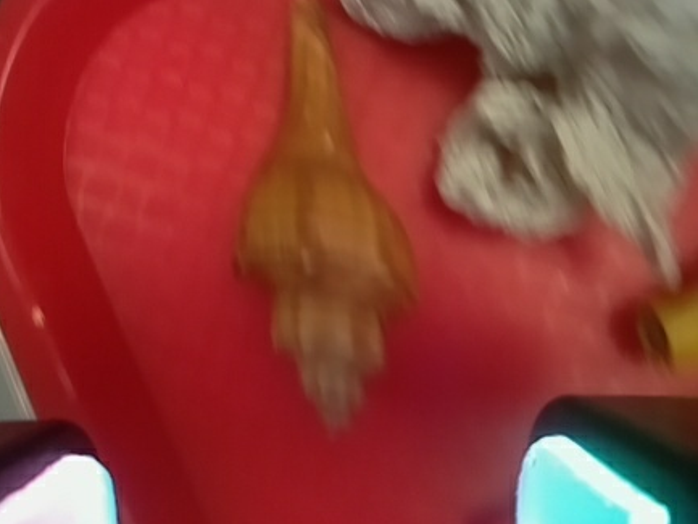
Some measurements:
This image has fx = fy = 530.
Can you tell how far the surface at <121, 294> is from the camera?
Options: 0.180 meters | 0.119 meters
0.119 meters
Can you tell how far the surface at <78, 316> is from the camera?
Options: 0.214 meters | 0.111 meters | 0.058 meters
0.111 meters
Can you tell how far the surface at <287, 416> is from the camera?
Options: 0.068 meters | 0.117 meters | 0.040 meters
0.117 meters
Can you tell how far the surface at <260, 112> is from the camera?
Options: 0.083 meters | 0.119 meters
0.119 meters
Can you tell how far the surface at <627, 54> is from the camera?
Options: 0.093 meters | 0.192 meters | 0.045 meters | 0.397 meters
0.093 meters
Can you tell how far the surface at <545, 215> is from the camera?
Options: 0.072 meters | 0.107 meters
0.107 meters
